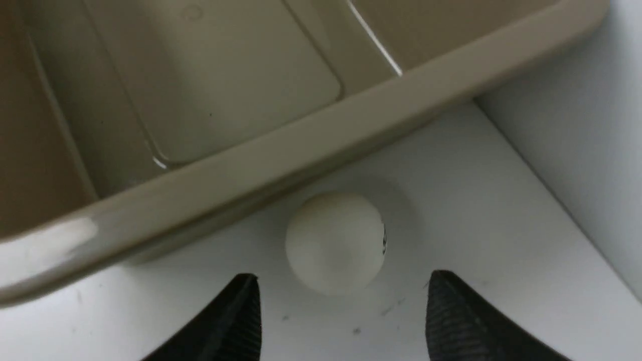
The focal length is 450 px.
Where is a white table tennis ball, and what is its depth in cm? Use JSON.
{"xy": [335, 237], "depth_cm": 17.1}
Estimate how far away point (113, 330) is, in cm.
17.9
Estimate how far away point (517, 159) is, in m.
0.24
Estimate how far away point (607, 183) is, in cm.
20.5
